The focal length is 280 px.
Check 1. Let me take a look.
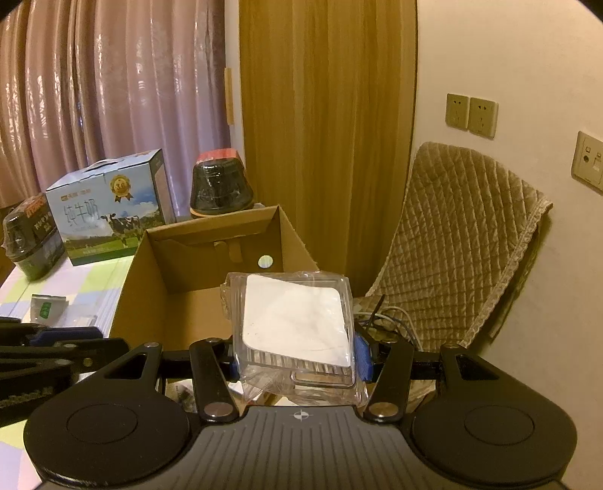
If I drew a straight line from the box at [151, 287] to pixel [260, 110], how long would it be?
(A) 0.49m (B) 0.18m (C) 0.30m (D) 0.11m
A
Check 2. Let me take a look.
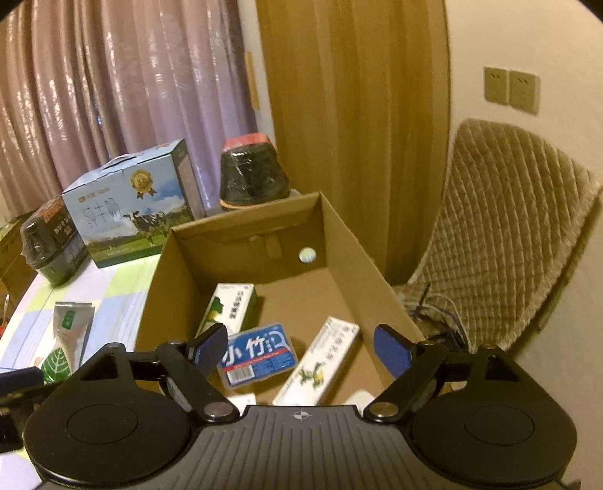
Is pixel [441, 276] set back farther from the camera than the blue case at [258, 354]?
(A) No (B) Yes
B
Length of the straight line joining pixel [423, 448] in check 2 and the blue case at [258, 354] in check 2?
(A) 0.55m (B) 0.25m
B
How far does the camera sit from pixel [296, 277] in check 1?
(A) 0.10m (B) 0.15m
B
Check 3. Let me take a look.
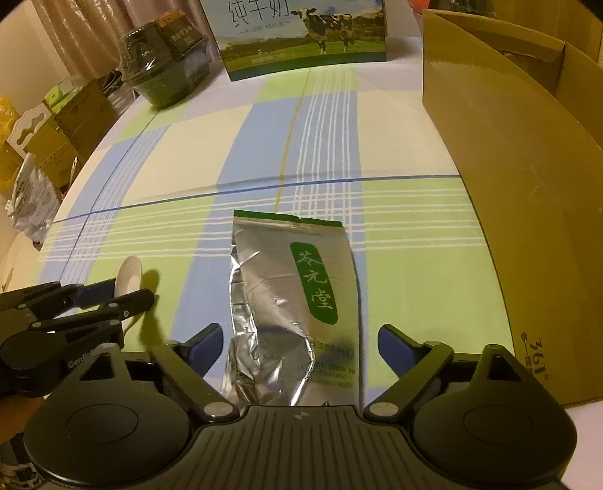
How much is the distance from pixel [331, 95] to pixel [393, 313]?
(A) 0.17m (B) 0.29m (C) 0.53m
B
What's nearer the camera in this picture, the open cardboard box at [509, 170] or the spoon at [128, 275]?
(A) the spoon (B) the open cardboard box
B
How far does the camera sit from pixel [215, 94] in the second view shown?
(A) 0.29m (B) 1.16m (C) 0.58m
B
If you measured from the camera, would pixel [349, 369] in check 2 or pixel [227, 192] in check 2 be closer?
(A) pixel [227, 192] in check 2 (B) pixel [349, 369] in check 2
B
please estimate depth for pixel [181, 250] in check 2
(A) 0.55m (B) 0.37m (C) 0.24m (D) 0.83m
B
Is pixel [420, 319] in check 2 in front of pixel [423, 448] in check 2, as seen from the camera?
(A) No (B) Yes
A
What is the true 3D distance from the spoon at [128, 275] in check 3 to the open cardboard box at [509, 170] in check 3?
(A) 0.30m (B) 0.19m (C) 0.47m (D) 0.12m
A
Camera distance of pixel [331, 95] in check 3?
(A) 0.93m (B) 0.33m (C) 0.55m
B
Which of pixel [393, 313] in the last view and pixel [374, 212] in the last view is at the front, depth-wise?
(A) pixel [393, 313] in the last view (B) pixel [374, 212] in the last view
A
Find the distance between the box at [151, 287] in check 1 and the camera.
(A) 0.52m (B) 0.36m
B
